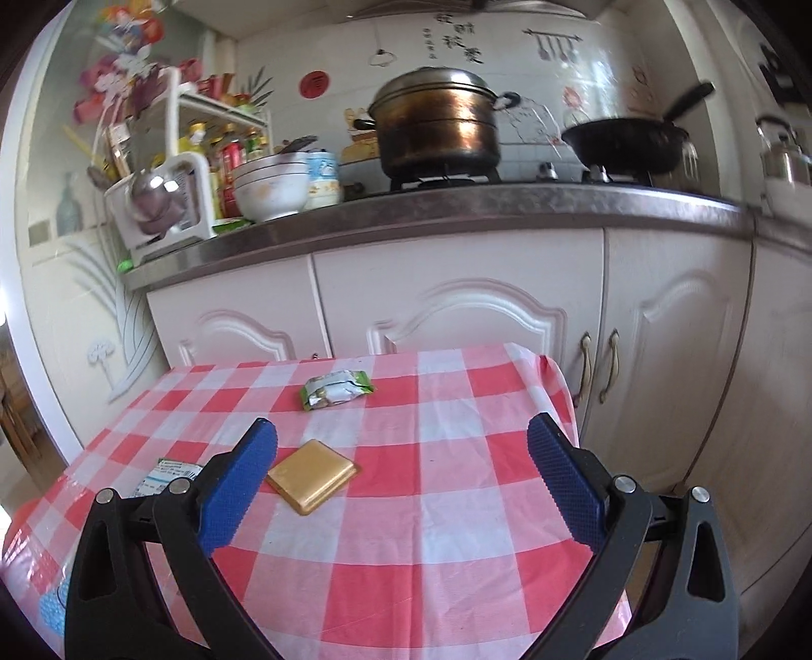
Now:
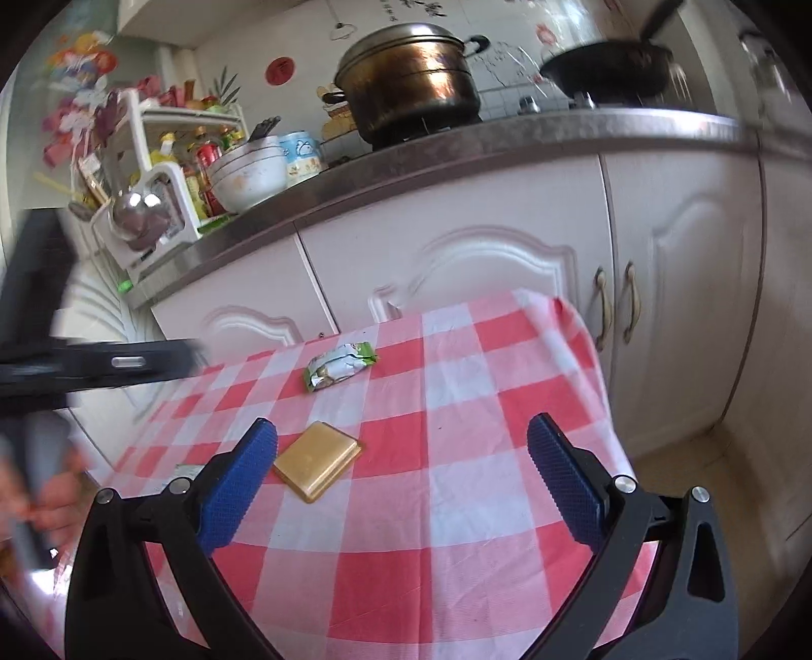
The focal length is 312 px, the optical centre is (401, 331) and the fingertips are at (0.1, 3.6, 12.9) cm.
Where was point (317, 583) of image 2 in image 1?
[309, 589]
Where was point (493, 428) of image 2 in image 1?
[481, 466]
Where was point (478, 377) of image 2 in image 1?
[469, 419]
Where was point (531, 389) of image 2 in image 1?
[516, 436]
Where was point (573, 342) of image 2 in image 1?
[554, 398]
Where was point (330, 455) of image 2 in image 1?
[326, 473]
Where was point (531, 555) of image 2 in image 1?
[512, 575]
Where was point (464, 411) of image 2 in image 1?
[455, 448]
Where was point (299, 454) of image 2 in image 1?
[294, 468]
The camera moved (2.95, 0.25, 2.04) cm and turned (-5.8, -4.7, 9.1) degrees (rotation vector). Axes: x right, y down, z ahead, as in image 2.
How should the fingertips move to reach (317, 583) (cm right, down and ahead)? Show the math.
Match in image 1: (309, 589)
Lens distortion: too large to triangulate
Estimated depth ≈ 13.0 cm
Right of the camera ≈ -4.8 cm
Down from the camera ≈ 14.4 cm
From the fingertips = (right, down, depth) − fingertips = (-4.8, 14.4, 13.0) − (0.1, 3.6, 12.9) = (-4.9, 10.8, 0.1) cm
Would the fingertips close on that exact spot? no
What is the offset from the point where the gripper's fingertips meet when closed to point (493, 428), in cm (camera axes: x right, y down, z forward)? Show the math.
Match in image 1: (481, 466)
Lens distortion: too large to triangulate
Estimated depth ≈ 19.8 cm
Right of the camera ≈ 6.2 cm
Down from the camera ≈ 6.6 cm
From the fingertips = (right, down, depth) − fingertips = (6.2, 6.6, 19.8) − (0.1, 3.6, 12.9) = (6.1, 3.0, 6.9) cm
Would the fingertips close on that exact spot? no
